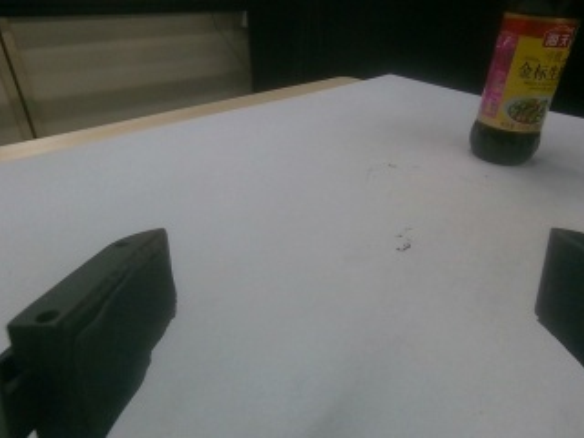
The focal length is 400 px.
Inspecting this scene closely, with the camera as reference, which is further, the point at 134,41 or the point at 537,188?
the point at 134,41

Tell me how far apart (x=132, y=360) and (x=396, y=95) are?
1.865 ft

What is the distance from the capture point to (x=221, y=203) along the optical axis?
305 mm

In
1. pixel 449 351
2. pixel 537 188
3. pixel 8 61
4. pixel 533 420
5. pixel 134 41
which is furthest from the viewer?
pixel 134 41

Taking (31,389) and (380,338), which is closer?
(31,389)

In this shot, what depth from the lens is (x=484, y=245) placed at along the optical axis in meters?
0.27

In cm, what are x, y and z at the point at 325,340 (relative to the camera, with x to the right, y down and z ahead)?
(1.7, 6.0, 19.5)

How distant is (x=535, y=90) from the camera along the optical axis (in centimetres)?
33.9

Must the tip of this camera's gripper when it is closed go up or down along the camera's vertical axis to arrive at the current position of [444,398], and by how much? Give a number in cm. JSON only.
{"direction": "down", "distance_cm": 7.1}

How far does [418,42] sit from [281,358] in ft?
3.04

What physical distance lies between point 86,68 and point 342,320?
149.9 cm

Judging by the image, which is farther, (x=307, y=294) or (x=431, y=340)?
(x=307, y=294)

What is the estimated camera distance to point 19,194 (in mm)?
310

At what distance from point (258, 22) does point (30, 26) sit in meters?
0.74

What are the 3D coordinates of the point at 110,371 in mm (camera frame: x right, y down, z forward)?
(-30, 25, 67)

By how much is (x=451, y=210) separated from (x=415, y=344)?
0.14m

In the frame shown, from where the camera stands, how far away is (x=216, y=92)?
6.007 feet

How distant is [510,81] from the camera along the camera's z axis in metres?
0.35

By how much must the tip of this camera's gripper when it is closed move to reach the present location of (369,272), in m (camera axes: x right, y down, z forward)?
(0.031, 0.025, 0.126)

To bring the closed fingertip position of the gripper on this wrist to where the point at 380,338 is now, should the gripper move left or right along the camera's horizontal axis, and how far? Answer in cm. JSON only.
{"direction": "right", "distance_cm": 2.9}

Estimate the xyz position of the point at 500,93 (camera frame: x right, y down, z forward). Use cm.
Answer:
(19.3, -11.6, 35.4)

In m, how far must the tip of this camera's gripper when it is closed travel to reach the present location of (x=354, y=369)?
0.09

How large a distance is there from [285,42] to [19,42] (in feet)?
2.69

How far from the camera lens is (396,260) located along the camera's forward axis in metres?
0.25

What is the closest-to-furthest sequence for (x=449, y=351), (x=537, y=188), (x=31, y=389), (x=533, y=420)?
(x=31, y=389), (x=533, y=420), (x=449, y=351), (x=537, y=188)

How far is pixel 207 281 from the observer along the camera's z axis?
23.0cm

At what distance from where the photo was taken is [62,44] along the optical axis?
1306 mm
